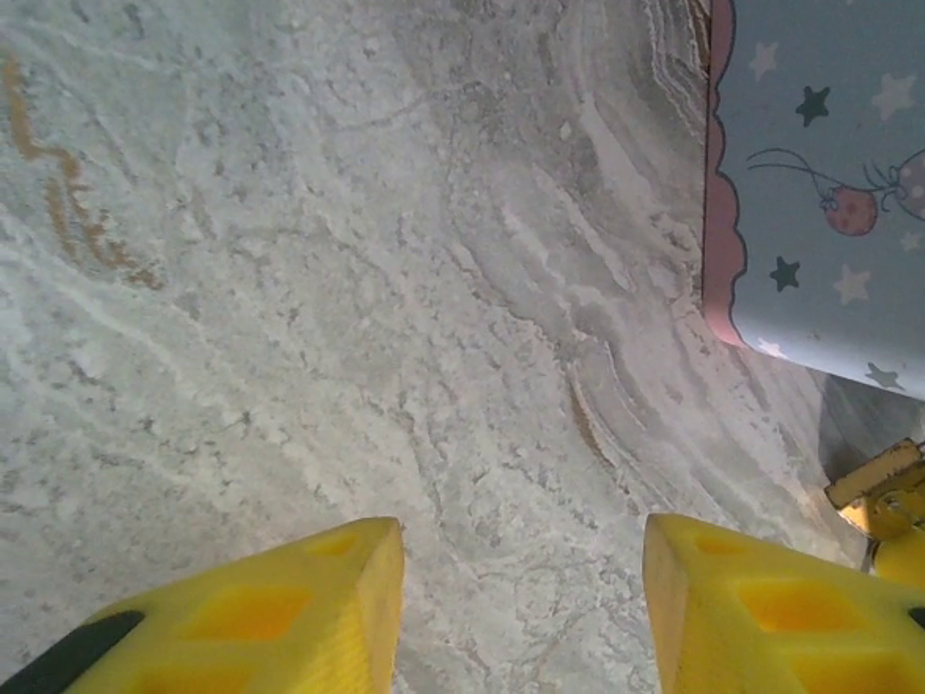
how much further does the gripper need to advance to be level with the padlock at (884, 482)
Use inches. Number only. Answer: 2
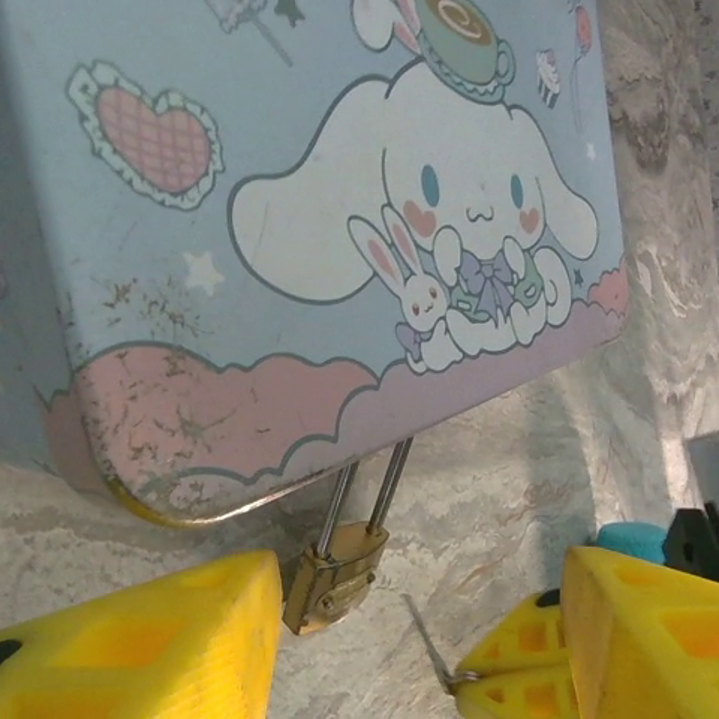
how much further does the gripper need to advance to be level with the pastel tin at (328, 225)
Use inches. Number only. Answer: 1
